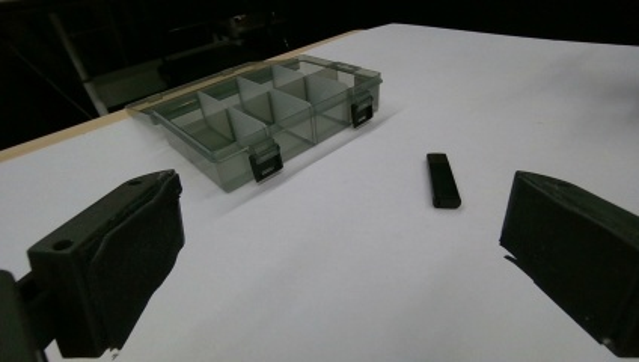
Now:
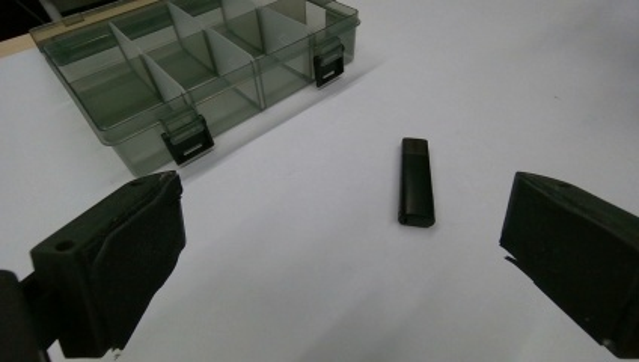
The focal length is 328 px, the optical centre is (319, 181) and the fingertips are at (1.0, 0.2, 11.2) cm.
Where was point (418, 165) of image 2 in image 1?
[442, 168]
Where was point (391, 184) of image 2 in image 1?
[422, 184]
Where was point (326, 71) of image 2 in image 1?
[360, 116]
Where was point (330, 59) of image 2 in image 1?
[363, 106]
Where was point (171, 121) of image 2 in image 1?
[257, 146]
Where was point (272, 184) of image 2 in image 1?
[331, 190]
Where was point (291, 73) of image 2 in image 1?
[331, 120]
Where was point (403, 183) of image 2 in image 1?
[432, 181]
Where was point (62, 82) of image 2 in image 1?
[173, 129]
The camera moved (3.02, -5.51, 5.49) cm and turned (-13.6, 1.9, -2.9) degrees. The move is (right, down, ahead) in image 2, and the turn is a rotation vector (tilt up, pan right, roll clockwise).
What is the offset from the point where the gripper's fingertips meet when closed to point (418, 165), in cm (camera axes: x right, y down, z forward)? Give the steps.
In image 1: (442, 168)
Lens distortion: small
Without the rotation = (442, 168) rotated by (13.6, -1.9, 2.9) degrees = (436, 95)
Parallax in y = 95 - 165 = -70 px
Pixels from centre = 95 - 181 = -86 px
Depth = (focal length * move down - pixels from centre * move ahead) / parallax = (328 * (-5.51) - (-86) * 5.49) / (-70) = (-1807.28 - (-472.14)) / (-70) = -1335.14 / (-70) = 19.1 cm
Right of the camera = (x - centre x) * depth / focal length = (418 - 319) * 19.1 / 328 = 5.8 cm
Down from the camera = (y - centre y) * depth / focal length = (165 - 181) * 19.1 / 328 = -0.9 cm
Offset = (right, down, depth) - fingertips = (5.8, -0.9, 19.1) - (1.0, 0.2, 11.2) = (4.8, -1.1, 7.9) cm
Between the fingers? no
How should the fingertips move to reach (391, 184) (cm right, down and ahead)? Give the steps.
In image 1: (422, 184)
Lens distortion: small
Without the rotation = (422, 184) rotated by (13.6, -1.9, 2.9) degrees = (414, 110)
Parallax in y = 110 - 184 = -74 px
Pixels from centre = 110 - 181 = -71 px
Depth = (focal length * move down - pixels from centre * move ahead) / parallax = (328 * (-5.51) - (-71) * 5.49) / (-74) = (-1807.28 - (-389.79)) / (-74) = -1417.49 / (-74) = 19.2 cm
Right of the camera = (x - centre x) * depth / focal length = (391 - 319) * 19.2 / 328 = 4.2 cm
Down from the camera = (y - centre y) * depth / focal length = (184 - 181) * 19.2 / 328 = 0.2 cm
Offset = (right, down, depth) - fingertips = (4.2, 0.2, 19.2) - (1.0, 0.2, 11.2) = (3.2, 0.0, 8.0) cm
Between the fingers? no
